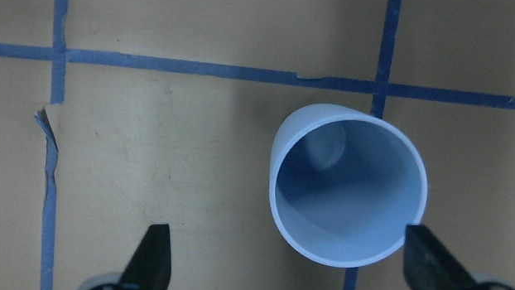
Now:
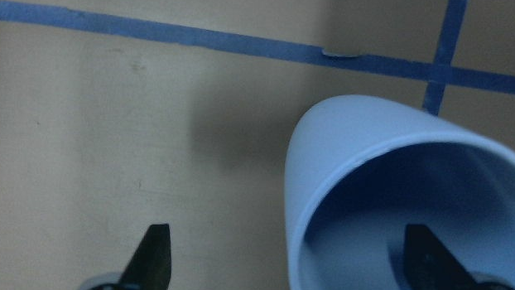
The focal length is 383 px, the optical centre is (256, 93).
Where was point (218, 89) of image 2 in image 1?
[224, 105]
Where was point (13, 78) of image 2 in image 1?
[80, 102]
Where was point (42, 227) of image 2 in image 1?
[98, 212]
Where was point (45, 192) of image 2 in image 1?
[101, 185]
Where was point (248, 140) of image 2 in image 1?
[247, 141]
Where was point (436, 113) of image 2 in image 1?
[381, 116]
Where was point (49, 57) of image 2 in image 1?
[106, 87]
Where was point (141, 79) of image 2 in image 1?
[170, 99]
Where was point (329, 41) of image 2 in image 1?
[301, 68]
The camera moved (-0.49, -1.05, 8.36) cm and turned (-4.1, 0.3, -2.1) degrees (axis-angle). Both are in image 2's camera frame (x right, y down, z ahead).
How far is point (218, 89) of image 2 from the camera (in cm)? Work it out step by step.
Match in image 1: (224, 105)
Lens distortion: small
Without the rotation = (224, 105) rotated by (4.1, -0.3, 2.1) degrees = (222, 76)
Parallax in y = 76 - 89 = -13 px
Pixels from centre = 76 - 93 = -17 px
Depth = (focal length · move down - pixels from centre · move ahead) / parallax = (383 · (-1.05) - (-17) · 8.36) / (-13) = (-402.15 - (-142.12)) / (-13) = -260.03 / (-13) = 20.0 cm
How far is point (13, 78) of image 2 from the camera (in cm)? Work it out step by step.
Match in image 1: (80, 102)
Lens distortion: small
Without the rotation = (80, 102) rotated by (4.1, -0.3, 2.1) degrees = (78, 68)
Parallax in x = 78 - 13 = 65 px
Pixels from centre = 78 - 256 = -178 px
Depth = (focal length · move right - pixels from centre · move ahead) / parallax = (383 · (-0.49) - (-178) · 8.36) / 65 = (-187.67 - (-1488.08)) / 65 = 1300.41 / 65 = 20.0 cm
